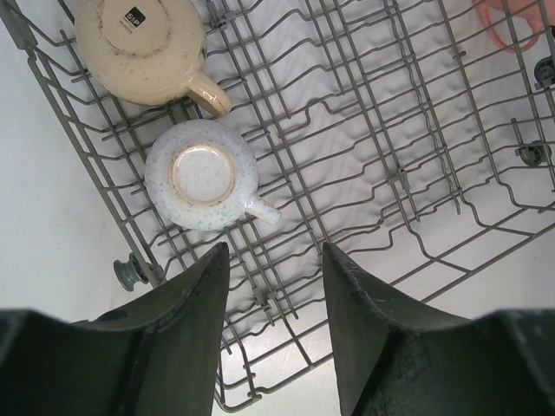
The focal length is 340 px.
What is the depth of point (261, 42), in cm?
35.7
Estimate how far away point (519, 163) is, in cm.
45.0
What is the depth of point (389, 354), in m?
0.059
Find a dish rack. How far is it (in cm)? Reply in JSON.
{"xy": [382, 114], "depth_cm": 39.8}
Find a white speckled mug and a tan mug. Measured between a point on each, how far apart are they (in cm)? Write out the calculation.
White speckled mug: pixel (201, 173), depth ≈ 26.4 cm
Tan mug: pixel (143, 47), depth ≈ 24.4 cm
Gap across the image ≈ 9.8 cm
Depth gap = 26.4 - 24.4 = 2.0 cm
Straight-line distance = √(gap across the image² + depth gap²) = √(9.8² + 2.0²) = 10.0 cm
